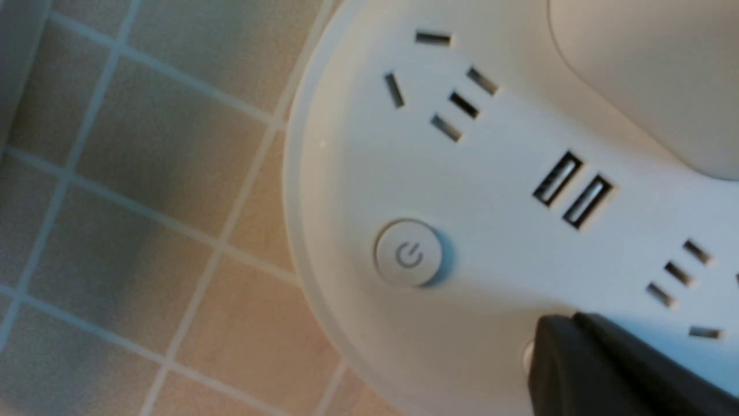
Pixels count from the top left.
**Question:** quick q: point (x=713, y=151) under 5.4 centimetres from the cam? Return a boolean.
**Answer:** False

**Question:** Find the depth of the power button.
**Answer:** Approx. 12.0 centimetres.

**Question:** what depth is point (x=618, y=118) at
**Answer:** Approx. 11.7 centimetres.

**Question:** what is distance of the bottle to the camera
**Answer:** I'd need a view that shows the bottle, and this one doesn't.

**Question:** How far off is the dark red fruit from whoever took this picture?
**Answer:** This image doesn't seem to have a dark red fruit in it.

